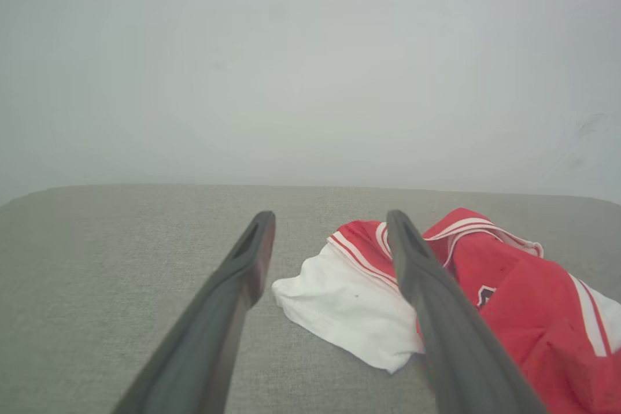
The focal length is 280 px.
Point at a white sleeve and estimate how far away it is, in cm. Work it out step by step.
Location: (344, 305)
Edges: (299, 274), (412, 353)
Size in the image = sqrt((412 - 299)**2 + (353 - 274)**2) = 138 px
Actual size ~ 10.8 cm
Distance from the camera = focal length * actual size / size in the image = 280 * 10.8 / 138 = 21.9 cm
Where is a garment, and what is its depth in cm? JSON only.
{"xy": [521, 299], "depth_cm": 19.3}
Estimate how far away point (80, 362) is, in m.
0.19
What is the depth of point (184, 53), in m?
0.49
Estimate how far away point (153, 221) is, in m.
0.34
